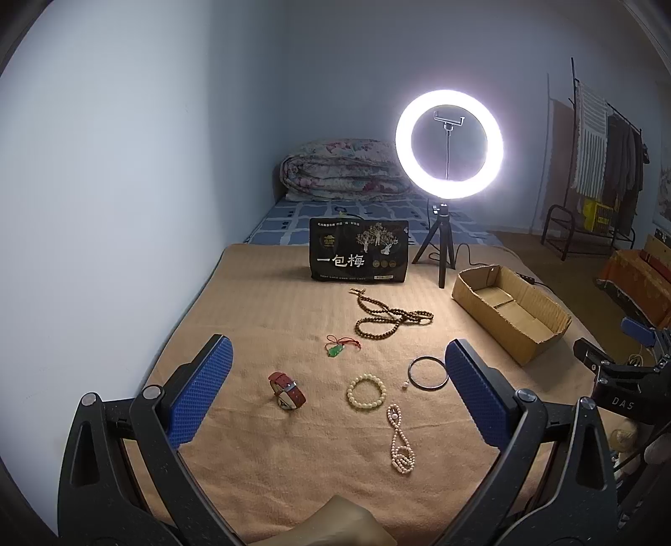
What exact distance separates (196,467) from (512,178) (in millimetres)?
2429

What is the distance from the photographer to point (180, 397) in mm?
66

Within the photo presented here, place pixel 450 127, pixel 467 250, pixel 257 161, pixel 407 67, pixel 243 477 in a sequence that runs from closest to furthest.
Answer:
pixel 243 477, pixel 450 127, pixel 467 250, pixel 257 161, pixel 407 67

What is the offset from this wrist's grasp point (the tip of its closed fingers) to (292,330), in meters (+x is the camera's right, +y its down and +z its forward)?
(-0.082, 0.088, 0.340)

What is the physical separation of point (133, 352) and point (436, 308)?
605 mm

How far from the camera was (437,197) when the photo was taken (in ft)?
1.881

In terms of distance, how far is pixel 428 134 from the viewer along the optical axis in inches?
19.96

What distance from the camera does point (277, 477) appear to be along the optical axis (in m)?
0.229

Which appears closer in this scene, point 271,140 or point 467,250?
point 467,250

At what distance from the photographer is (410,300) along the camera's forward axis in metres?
0.555

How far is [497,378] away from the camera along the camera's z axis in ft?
0.241

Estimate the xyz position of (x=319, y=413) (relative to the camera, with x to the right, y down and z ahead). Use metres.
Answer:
(-0.024, 0.208, 0.320)

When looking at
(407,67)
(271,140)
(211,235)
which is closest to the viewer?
(211,235)

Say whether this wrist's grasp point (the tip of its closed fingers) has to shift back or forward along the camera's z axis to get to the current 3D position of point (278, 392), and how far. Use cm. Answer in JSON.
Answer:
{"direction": "forward", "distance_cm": 19.4}

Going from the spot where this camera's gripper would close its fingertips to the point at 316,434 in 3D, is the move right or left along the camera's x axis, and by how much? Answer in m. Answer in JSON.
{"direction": "left", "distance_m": 0.026}

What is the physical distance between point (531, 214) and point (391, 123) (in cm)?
153.0

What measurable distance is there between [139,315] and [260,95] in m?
1.015

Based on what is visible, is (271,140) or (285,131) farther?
(285,131)

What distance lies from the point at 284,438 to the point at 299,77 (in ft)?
6.060

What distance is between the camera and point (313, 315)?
512 mm

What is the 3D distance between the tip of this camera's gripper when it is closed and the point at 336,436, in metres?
0.249

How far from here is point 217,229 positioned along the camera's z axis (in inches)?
26.81

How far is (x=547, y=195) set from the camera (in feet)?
5.675

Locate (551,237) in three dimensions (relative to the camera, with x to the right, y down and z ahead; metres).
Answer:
(2.052, -0.267, 1.824)

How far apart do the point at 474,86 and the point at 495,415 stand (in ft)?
6.937

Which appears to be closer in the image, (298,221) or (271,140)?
(298,221)

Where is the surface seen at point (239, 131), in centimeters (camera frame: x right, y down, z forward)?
(-34.0, -46.6, 77.0)
